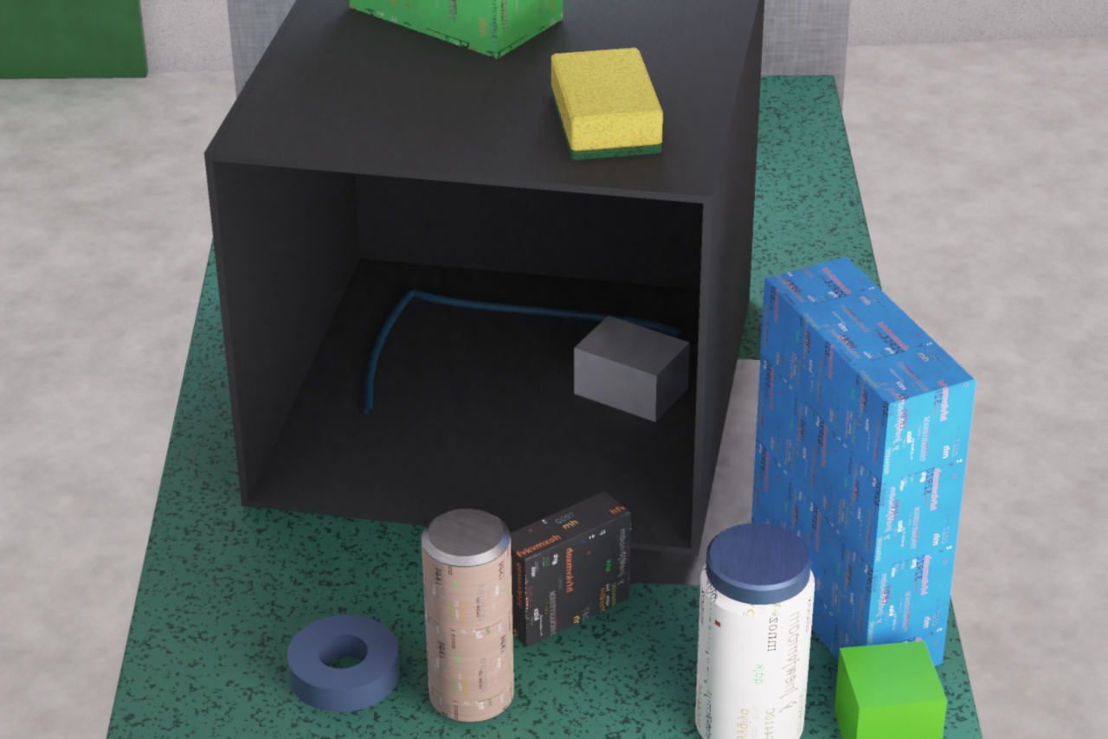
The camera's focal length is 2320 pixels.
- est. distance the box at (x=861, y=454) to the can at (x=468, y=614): 0.8 ft
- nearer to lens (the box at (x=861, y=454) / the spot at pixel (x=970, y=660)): the box at (x=861, y=454)
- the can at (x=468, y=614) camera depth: 4.5 ft
